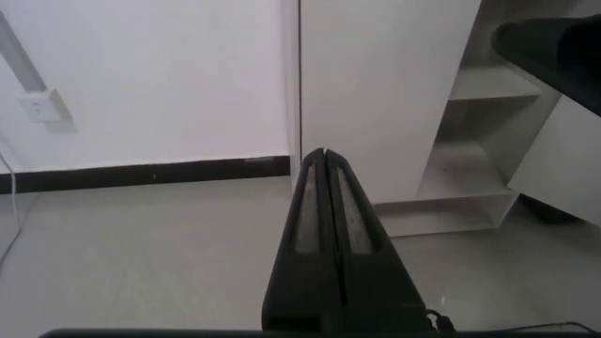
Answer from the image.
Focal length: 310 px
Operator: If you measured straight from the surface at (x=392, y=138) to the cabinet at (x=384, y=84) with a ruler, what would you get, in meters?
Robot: approximately 0.116 meters
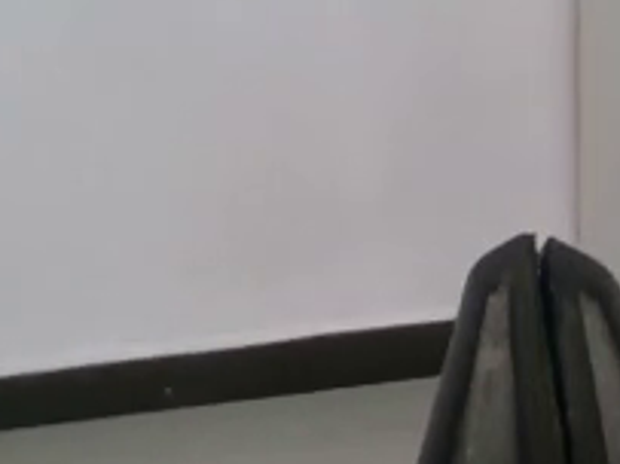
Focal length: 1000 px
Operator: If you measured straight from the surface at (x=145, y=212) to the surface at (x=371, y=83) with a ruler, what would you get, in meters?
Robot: approximately 0.229 meters
